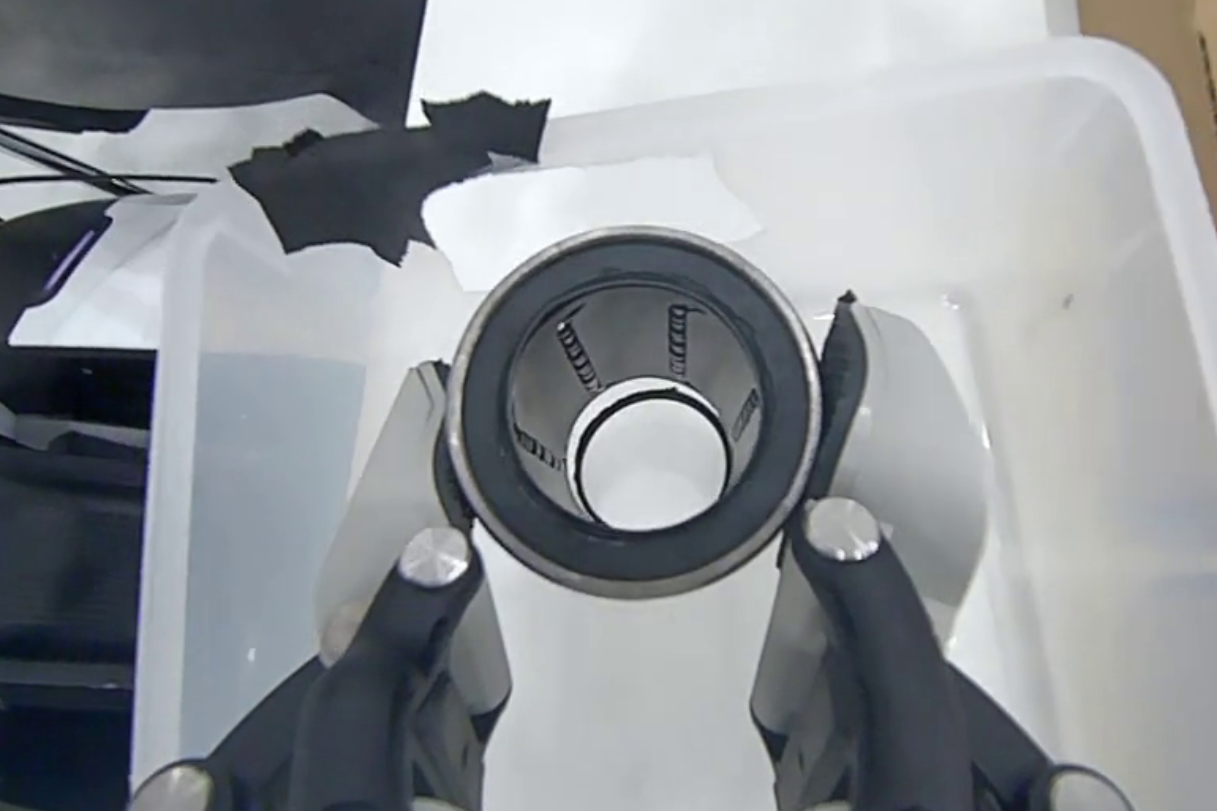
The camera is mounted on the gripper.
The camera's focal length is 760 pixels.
A grasp on the cylindrical metal bearing requires a jaw opening of about 5 centimetres.
The camera sees the cylindrical metal bearing at a depth of 11 centimetres.
